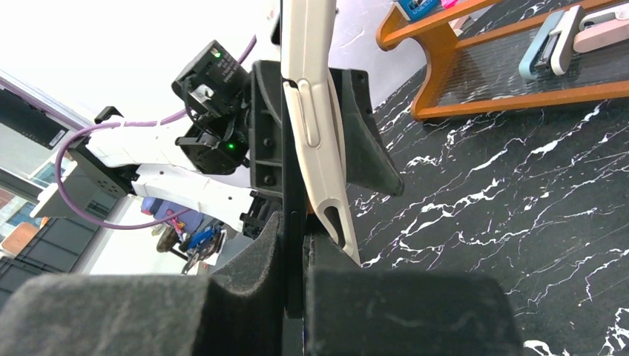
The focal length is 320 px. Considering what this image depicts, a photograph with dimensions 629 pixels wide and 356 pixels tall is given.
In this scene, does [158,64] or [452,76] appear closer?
[452,76]

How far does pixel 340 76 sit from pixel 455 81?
0.380m

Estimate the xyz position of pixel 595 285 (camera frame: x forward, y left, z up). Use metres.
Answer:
(0.278, -0.245, -0.091)

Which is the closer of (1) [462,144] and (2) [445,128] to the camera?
(1) [462,144]

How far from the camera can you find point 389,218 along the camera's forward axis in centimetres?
50.9

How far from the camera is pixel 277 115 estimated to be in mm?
231

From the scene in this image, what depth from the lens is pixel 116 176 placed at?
0.493 m

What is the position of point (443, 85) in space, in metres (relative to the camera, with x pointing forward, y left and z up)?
(0.584, -0.235, 0.175)

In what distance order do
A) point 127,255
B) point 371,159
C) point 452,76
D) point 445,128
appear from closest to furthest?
point 371,159 < point 445,128 < point 452,76 < point 127,255

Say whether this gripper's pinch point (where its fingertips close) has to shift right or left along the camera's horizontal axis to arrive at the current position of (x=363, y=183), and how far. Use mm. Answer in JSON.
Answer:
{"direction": "right", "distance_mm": 49}

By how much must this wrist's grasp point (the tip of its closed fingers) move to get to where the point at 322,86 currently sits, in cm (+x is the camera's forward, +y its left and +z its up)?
(-4.5, -1.0, 4.8)

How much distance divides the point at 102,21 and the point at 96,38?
0.038m

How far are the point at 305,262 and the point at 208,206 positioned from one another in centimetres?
47.2

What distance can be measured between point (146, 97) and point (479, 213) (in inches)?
27.35

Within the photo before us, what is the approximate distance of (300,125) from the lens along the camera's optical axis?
10.6 centimetres

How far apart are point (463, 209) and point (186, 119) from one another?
37.6cm

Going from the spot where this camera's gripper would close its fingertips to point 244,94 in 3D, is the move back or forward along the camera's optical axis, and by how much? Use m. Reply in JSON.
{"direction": "forward", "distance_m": 0.163}

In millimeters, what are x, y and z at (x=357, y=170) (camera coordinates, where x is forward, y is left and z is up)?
(280, -36, 10)

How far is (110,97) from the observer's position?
705 mm

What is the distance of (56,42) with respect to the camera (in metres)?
0.639

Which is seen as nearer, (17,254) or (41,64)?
(41,64)

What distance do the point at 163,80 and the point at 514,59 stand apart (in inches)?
26.35

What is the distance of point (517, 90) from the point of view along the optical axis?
1.499 ft

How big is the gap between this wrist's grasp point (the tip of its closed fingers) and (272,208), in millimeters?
392

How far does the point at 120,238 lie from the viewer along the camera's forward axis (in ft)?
7.648

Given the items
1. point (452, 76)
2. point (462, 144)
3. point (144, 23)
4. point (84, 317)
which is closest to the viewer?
point (84, 317)

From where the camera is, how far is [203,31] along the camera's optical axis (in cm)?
64.7
